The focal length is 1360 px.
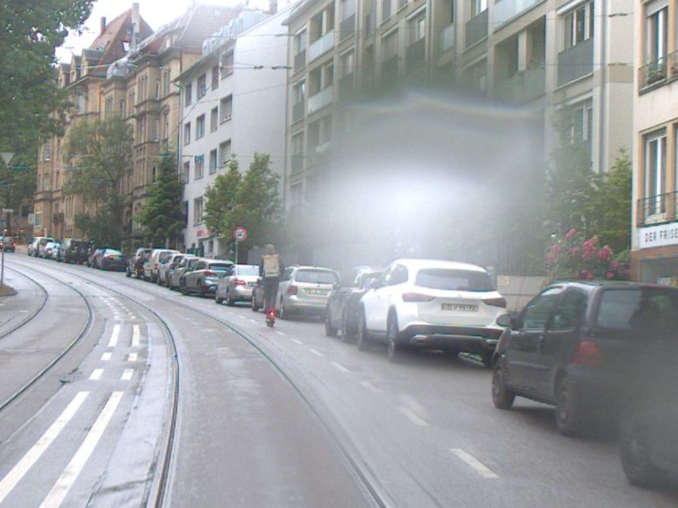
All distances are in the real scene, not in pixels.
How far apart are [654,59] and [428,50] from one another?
86.7 feet

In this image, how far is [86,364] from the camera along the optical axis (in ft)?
60.9

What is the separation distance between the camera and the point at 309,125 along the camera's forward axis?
7624 cm

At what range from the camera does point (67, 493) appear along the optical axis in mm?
8711

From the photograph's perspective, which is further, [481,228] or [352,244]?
[352,244]

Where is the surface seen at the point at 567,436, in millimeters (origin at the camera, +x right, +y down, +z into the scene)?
(2042, 1560, 12273)

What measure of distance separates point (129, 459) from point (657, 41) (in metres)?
22.4

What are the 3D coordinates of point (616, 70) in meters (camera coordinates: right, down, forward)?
(7.61, -4.83, 37.79)

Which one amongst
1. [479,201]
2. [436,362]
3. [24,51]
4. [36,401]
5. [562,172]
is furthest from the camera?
[24,51]

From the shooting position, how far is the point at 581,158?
3679 centimetres

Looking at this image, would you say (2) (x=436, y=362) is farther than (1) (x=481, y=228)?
No

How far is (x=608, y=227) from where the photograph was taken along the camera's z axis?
119ft

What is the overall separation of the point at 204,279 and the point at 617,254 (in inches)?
1208

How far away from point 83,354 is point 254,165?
5109 cm

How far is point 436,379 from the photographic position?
17.8m

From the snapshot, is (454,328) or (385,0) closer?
(454,328)

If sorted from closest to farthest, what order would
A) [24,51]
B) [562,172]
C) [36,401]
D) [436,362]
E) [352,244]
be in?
[36,401], [436,362], [562,172], [352,244], [24,51]

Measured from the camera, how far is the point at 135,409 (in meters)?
13.3

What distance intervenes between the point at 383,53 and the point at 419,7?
19.3 ft

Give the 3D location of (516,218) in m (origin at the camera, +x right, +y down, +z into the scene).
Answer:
(4.77, -0.91, 36.84)

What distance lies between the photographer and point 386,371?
18934 mm

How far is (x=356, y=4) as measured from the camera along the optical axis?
67.6 m

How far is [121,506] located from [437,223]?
34.7 meters
